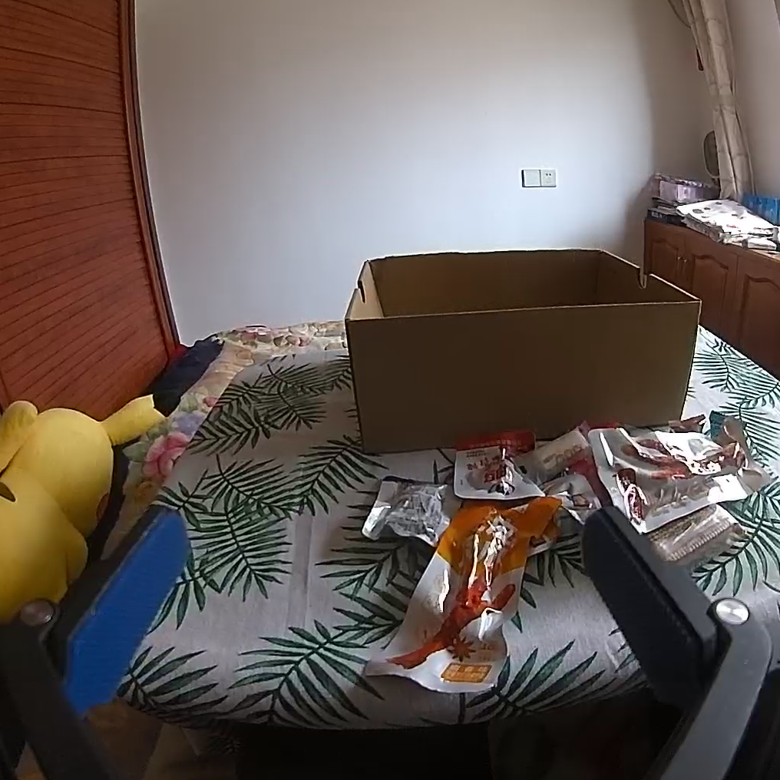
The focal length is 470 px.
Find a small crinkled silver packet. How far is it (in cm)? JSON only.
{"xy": [408, 516], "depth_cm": 30.8}
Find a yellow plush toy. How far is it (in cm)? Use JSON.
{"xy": [28, 516], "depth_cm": 47.7}
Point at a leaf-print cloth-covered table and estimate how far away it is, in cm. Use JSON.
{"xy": [266, 557], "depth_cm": 30.3}
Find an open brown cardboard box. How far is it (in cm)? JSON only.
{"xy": [520, 356], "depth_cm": 36.6}
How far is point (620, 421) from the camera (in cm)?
39.5
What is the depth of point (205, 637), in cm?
23.7
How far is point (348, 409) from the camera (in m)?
0.492
